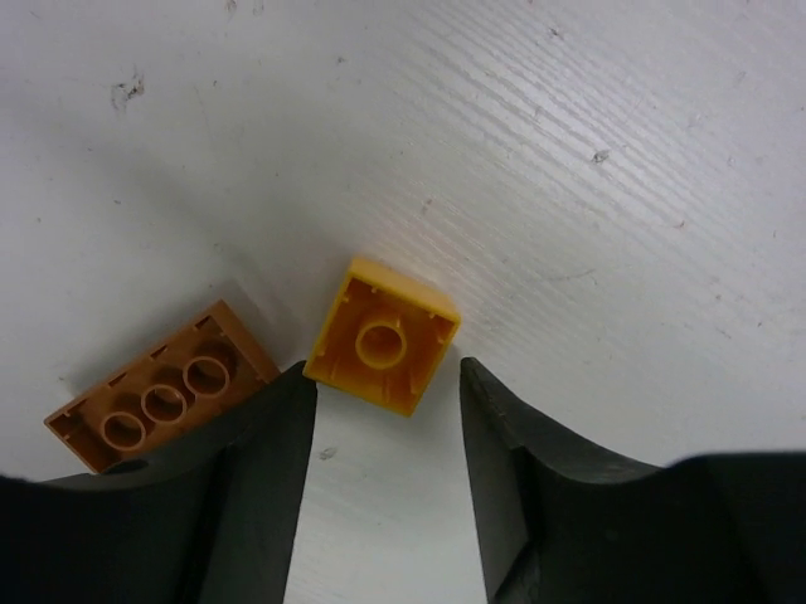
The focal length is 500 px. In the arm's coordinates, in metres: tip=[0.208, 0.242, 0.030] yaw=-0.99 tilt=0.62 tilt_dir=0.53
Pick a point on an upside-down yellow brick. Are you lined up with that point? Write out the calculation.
Upside-down yellow brick: pixel (382, 352)
Spot straight below the gripper: (388, 369)
Offset right in the picture ≈ -0.002 m
Offset up in the picture ≈ 0.008 m
Picture right, in the arm's axes = (cos(yaw), sin(yaw)) = (cos(-0.99), sin(-0.99)) = (0.549, -0.836)
Picture up, in the arm's axes = (-sin(yaw), cos(yaw)) = (0.836, 0.549)
Move = offset right · picture right + offset up · picture up = -0.002 · (0.549, -0.836) + 0.008 · (0.836, 0.549) = (0.006, 0.006) m
Target = tip + move = (0.208, 0.242) + (0.006, 0.006) = (0.214, 0.248) m
Distance to move = √(0.006² + 0.006²) = 0.008 m
Lined up (within 0.02 m)? 0.008 < 0.02, so yes
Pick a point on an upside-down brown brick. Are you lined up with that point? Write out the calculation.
Upside-down brown brick: pixel (163, 389)
Spot straight below the gripper: (388, 369)
Offset right in the picture ≈ -0.067 m
Offset up in the picture ≈ -0.005 m
Picture right, in the arm's axes = (cos(yaw), sin(yaw)) = (cos(-0.99), sin(-0.99)) = (0.549, -0.836)
Picture up, in the arm's axes = (-sin(yaw), cos(yaw)) = (0.836, 0.549)
Move = offset right · picture right + offset up · picture up = -0.067 · (0.549, -0.836) + (-0.005) · (0.836, 0.549) = (-0.041, 0.053) m
Target = tip + move = (0.208, 0.242) + (-0.041, 0.053) = (0.167, 0.295) m
Distance to move = √((-0.041)² + 0.053²) = 0.067 m
Lined up (within 0.02 m)? 0.067 ≥ 0.02, so no
